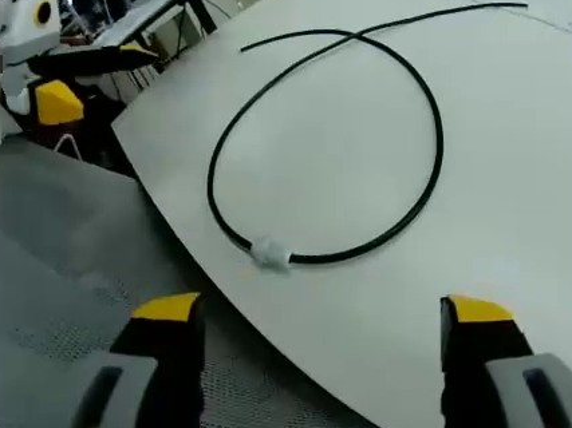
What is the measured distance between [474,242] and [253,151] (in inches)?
9.08

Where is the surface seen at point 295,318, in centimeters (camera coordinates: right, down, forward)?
(0.5, 7.8, 19.9)

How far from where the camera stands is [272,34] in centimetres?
43.3

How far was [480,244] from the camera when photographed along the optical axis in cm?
16.7

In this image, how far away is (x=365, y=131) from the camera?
0.253 m

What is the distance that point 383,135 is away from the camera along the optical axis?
24.3 centimetres

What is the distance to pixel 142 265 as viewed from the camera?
270 millimetres

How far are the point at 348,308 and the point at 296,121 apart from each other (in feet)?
0.665

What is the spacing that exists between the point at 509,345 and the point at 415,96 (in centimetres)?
26.5

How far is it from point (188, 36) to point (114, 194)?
1888mm

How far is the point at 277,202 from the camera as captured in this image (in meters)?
0.254

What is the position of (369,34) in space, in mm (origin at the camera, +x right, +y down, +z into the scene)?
(115, -260, 336)

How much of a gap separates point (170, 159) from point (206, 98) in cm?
11.7

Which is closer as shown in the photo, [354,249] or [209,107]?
[354,249]

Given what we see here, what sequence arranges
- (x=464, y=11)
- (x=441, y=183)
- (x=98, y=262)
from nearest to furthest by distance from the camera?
(x=441, y=183), (x=98, y=262), (x=464, y=11)

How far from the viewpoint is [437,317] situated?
160 millimetres

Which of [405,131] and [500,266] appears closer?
[500,266]

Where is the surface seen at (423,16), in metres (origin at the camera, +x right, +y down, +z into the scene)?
(0.203, -0.298, 0.313)

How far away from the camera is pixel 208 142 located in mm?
338

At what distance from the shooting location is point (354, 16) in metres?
0.375

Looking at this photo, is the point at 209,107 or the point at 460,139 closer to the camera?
the point at 460,139

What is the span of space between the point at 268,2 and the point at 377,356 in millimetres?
740

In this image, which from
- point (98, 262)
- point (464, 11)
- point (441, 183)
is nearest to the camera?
point (441, 183)
